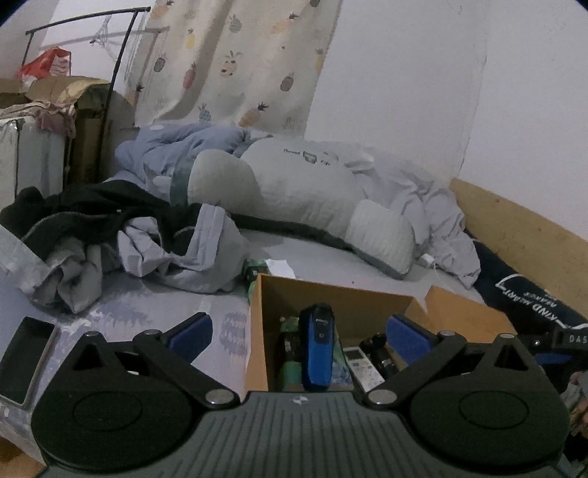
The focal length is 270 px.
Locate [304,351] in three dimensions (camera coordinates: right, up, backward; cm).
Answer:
(0.3, -12.6, -33.3)

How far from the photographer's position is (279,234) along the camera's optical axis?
0.823 metres

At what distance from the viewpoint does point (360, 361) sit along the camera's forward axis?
407mm

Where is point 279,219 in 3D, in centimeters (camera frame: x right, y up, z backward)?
(-6.6, 9.2, -77.5)

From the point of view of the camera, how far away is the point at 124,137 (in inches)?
45.64

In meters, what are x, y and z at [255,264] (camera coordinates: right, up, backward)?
(-0.092, -0.024, -0.540)

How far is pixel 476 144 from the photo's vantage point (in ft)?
4.501

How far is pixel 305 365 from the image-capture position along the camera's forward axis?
1.015 ft

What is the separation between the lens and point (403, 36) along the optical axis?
113.8 centimetres

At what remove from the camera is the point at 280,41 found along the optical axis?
1.097 m

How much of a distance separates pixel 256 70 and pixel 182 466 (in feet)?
4.890

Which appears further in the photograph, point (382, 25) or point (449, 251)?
point (382, 25)

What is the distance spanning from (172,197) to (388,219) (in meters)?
0.585

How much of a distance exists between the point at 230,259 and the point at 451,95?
1.645 meters

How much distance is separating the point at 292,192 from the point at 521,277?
0.908 m

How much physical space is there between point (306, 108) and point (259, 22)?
1.840 feet

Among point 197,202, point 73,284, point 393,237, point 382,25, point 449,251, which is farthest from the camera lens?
point 382,25

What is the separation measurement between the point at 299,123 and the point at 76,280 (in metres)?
1.264

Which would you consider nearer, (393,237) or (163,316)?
(163,316)

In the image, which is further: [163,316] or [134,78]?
[134,78]

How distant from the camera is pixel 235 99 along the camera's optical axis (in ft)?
3.978

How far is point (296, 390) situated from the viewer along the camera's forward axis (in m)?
0.301

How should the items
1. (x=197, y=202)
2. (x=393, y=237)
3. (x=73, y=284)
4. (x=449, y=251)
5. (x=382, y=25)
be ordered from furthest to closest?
(x=382, y=25)
(x=449, y=251)
(x=393, y=237)
(x=197, y=202)
(x=73, y=284)
